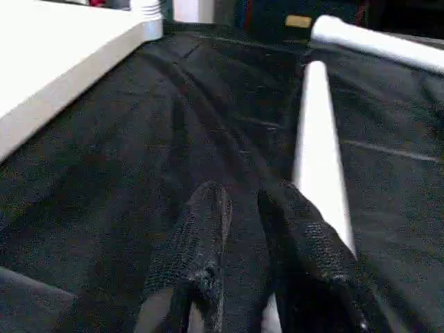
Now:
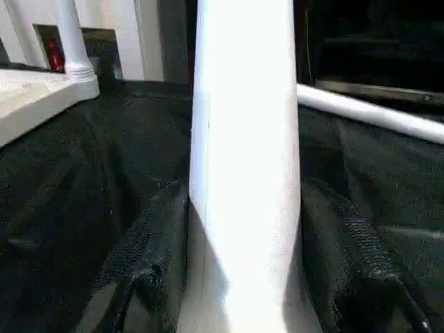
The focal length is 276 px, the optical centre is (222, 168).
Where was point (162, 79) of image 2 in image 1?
[212, 21]
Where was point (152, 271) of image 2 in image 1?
on the gripper
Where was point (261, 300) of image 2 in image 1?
out of view
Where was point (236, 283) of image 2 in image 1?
out of view
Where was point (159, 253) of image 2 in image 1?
on the gripper
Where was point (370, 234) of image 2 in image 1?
on the gripper
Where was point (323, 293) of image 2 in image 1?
on the gripper
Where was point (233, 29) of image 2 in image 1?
out of view
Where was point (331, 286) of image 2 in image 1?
on the gripper
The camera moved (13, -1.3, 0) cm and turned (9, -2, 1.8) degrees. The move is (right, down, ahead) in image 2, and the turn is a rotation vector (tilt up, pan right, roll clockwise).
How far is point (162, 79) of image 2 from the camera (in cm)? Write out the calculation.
In image 1: (212, 21)
Lens distortion: small
Without the rotation = (212, 21) rotated by (-9, 2, -1.8) degrees = (218, 73)
Disparity in x = 218 - 162 = 56 px
Pixels from centre = 218 - 222 = -4 px
Depth = (focal length × move right - pixels from centre × move ahead) / disparity = (276 × 13 - (-4) × 0) / 56 = (3588 - 0) / 56 = 3588 / 56 = 64.1 cm
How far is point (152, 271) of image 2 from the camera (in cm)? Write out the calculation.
In image 1: it moves with the camera, so can't triangulate
Depth ≈ 5.9 cm
